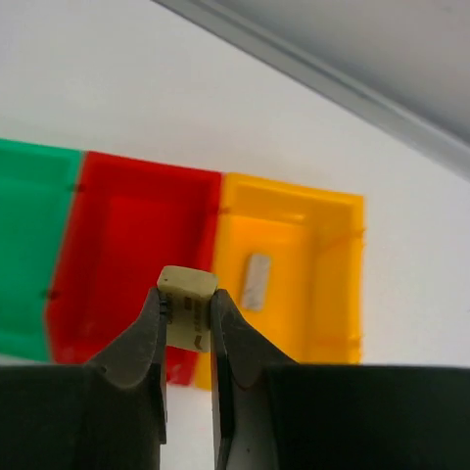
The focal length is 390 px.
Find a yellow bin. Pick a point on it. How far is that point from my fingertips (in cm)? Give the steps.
Where the fingertips would meet: at (190, 298), depth ≈ 14.9 cm
Yellow bin: at (309, 229), depth ≈ 37.7 cm
Ahead = object depth − fingertip depth = 37.7 − 14.9 = 22.8 cm
Right of the fingertips ≈ 11.4 cm
Down from the fingertips ≈ -3.1 cm
Distance = √(ahead² + right² + down²) = √(22.8² + 11.4² + (-3.1)²) = 25.7 cm
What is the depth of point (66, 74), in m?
0.42
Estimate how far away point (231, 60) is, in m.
0.43
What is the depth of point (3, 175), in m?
0.37
